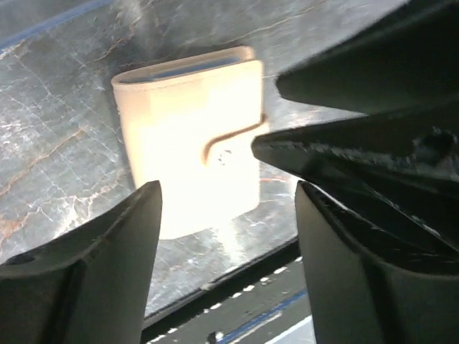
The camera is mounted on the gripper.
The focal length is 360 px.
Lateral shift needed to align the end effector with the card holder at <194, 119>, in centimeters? 1.8 centimeters left, more or less.
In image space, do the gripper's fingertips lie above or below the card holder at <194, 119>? The gripper's fingertips appear below the card holder at <194, 119> in the photo.
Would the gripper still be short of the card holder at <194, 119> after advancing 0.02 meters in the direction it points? yes
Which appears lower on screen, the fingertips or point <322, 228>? In the picture, point <322, 228> appears lower than the fingertips.
